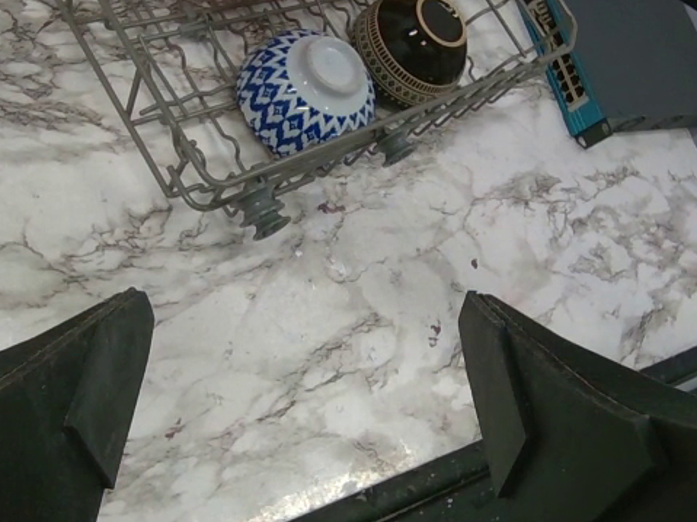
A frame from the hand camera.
What distance separates the spot at <592, 342> from the camera in millimetres?
563 mm
between the spot at <200, 221> and the spot at <485, 319> which is further from camera
the spot at <200, 221>
How do the spot at <178, 82> and the spot at <16, 124> compare, which is closer to the camera?
the spot at <16, 124>
